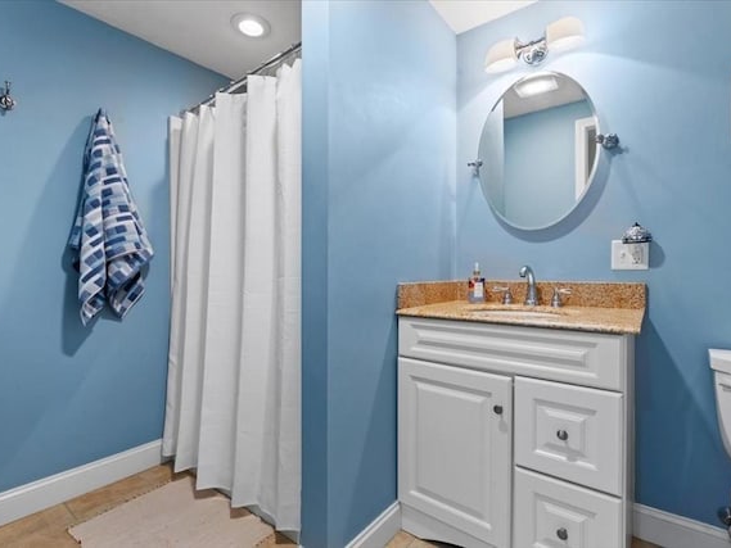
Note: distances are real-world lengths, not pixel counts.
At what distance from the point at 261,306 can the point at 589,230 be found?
1.43 metres

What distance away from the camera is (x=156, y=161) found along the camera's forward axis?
1.99 m

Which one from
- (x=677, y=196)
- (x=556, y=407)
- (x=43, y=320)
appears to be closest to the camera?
(x=556, y=407)

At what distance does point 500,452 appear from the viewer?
1196 mm

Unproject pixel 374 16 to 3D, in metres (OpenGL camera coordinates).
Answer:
(0.04, 0.97, -1.37)

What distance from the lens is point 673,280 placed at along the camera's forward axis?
1.36 metres

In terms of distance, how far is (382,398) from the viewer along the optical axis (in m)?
1.41

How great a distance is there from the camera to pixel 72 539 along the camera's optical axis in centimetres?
143

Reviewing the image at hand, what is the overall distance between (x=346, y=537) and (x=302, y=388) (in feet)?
1.74

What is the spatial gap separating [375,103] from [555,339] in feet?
3.42

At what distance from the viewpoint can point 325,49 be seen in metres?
1.19

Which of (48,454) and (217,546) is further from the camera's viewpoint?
(48,454)

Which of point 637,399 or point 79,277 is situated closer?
point 637,399

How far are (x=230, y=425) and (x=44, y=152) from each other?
1.46 meters

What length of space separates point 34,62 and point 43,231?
0.72 m

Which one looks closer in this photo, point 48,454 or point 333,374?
point 333,374

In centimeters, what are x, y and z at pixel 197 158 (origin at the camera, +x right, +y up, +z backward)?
(-83, 57, -182)

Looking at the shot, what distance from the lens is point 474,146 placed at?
1.87 m

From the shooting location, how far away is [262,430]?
4.85 ft

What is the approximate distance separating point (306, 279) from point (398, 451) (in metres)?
0.79

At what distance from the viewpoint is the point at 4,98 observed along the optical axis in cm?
151

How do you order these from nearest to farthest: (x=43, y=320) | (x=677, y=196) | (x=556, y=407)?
(x=556, y=407)
(x=677, y=196)
(x=43, y=320)

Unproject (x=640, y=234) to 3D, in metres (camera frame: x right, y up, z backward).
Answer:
(1.07, 0.16, -1.40)
